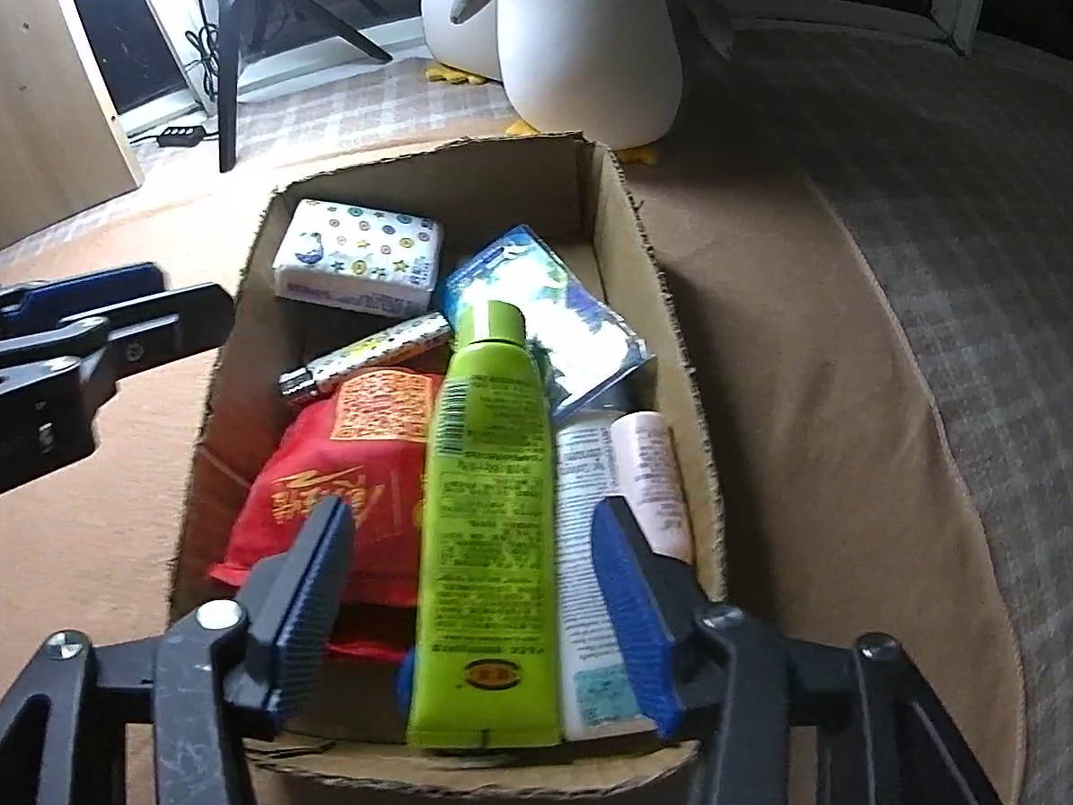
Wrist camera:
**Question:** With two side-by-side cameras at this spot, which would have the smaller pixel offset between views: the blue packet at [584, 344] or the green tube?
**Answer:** the blue packet

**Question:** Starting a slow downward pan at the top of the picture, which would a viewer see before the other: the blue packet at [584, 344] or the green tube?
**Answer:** the blue packet

